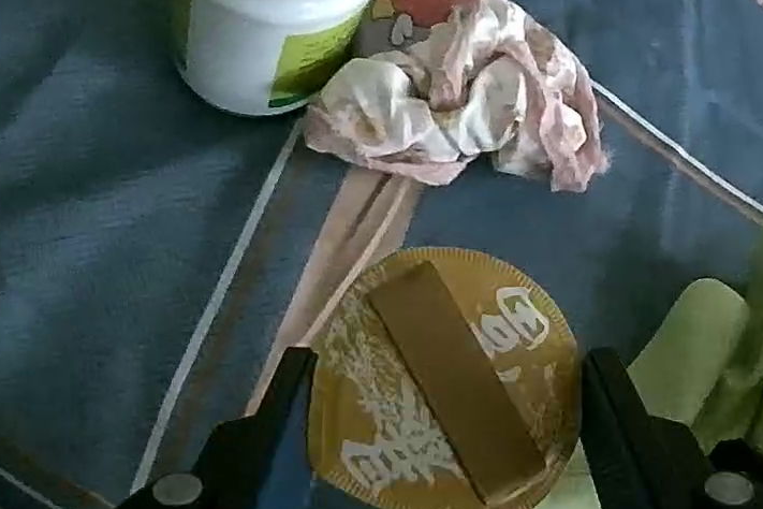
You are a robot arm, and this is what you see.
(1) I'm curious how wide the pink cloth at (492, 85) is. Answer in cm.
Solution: 5.2
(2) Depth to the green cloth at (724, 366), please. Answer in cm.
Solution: 21.2
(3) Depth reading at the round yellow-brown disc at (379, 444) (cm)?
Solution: 10.6
